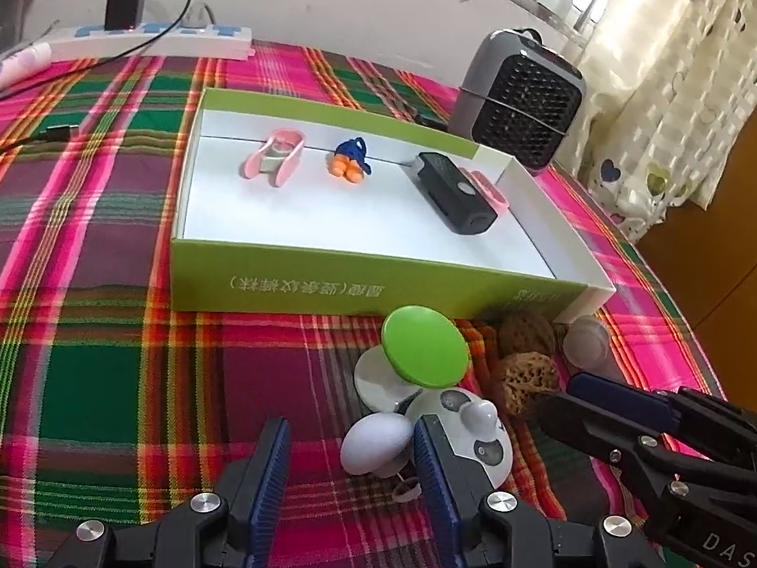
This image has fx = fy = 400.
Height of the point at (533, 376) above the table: 2.2 cm
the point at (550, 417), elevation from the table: 2.2 cm
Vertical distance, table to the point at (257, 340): 0.0 cm
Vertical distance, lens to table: 12.4 cm
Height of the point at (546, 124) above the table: 6.7 cm
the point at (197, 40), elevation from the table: 2.0 cm
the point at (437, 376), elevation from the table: 2.9 cm
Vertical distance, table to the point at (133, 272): 0.0 cm
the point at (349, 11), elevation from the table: 6.1 cm
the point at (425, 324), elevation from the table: 2.9 cm
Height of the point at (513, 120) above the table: 5.6 cm
